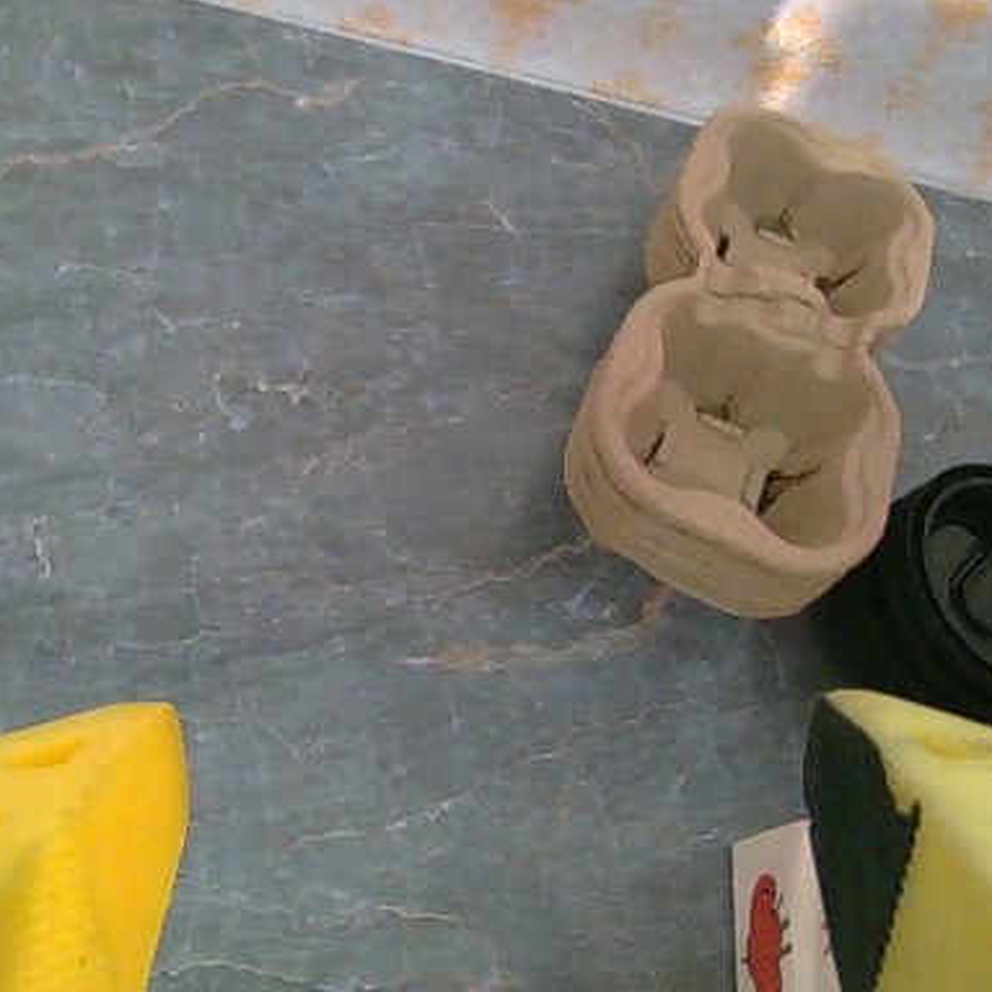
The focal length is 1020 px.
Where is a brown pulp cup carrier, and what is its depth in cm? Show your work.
Position in the image: (734, 436)
Edge pixels: (629, 313), (896, 418)
Size in the image = √((896 − 629)² + (418 − 313)²) = 287 px
Actual size ≈ 10.3 cm
Depth = focal length × actual size ÷ size in the image = 1020 × 10.3 ÷ 287 = 36.6 cm
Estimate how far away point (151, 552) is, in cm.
36.1
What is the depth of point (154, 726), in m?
0.088
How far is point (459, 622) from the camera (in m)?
0.371
